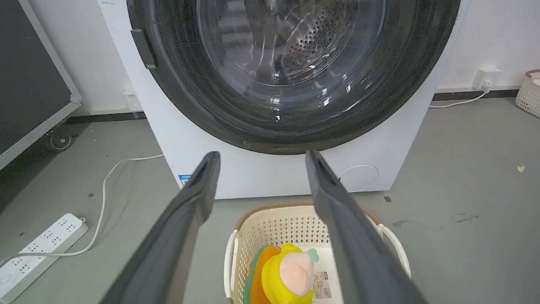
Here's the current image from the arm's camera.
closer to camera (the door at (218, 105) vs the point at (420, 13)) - the point at (420, 13)
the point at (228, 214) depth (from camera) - 0.637 m
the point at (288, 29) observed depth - 0.384 m
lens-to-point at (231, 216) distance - 0.632 m
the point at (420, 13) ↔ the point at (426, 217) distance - 0.531 m
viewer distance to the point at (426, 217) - 0.595 m
